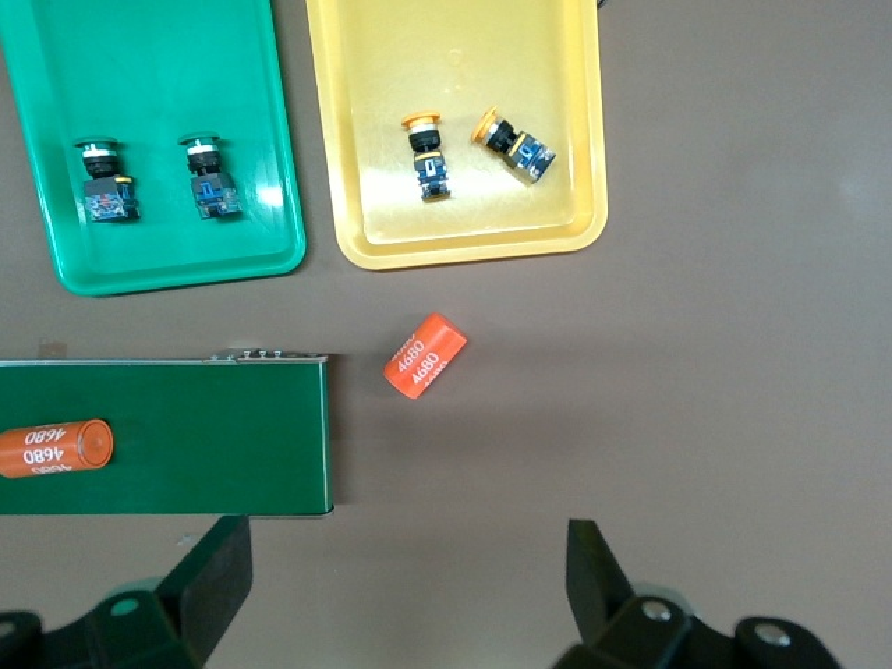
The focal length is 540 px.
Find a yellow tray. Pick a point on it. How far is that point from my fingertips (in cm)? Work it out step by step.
Where the fingertips would meet: at (413, 533), depth ≈ 16.4 cm
Yellow tray: at (446, 57), depth ≈ 52.2 cm
Ahead = object depth - fingertip depth = 52.2 - 16.4 = 35.8 cm
Right of the fingertips ≈ 0.8 cm
Down from the fingertips ≈ -33.1 cm
Distance = √(ahead² + right² + down²) = √(35.8² + 0.8² + (-33.1)²) = 48.8 cm
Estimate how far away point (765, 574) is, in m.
0.606
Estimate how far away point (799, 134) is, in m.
0.533
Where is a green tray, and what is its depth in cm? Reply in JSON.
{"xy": [141, 57], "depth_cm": 52.2}
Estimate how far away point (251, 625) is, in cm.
61.6
